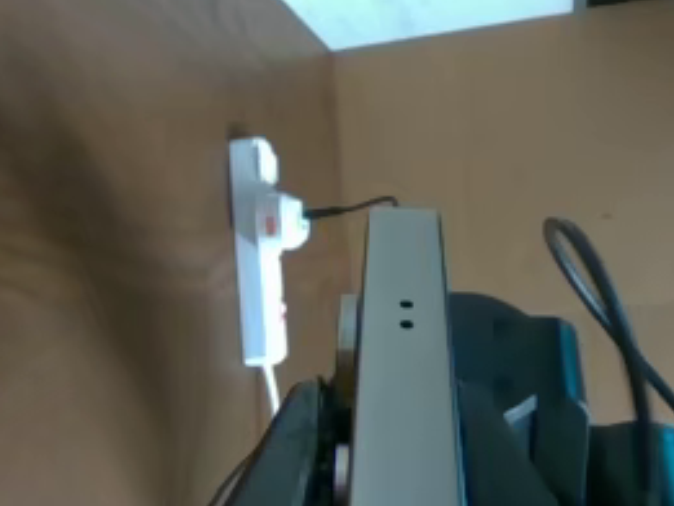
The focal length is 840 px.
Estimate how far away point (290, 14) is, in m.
1.082
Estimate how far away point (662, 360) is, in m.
1.074
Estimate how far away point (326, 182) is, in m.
1.144
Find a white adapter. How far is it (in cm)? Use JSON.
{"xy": [269, 220], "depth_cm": 77.0}
